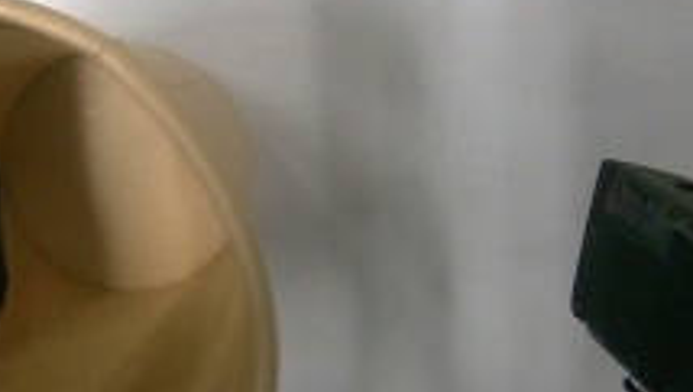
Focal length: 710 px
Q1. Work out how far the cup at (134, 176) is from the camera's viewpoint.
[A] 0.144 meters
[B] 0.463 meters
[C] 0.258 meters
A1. [A] 0.144 meters

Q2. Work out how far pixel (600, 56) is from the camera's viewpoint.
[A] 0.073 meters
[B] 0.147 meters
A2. [B] 0.147 meters

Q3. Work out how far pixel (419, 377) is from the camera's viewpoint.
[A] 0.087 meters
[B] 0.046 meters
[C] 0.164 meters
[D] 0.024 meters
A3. [C] 0.164 meters

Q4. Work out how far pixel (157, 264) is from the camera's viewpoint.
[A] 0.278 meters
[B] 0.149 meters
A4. [B] 0.149 meters

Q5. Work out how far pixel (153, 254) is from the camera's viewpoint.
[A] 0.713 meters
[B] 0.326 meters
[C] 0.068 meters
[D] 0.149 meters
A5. [D] 0.149 meters

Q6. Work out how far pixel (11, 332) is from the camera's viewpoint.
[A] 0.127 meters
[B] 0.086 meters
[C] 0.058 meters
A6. [A] 0.127 meters

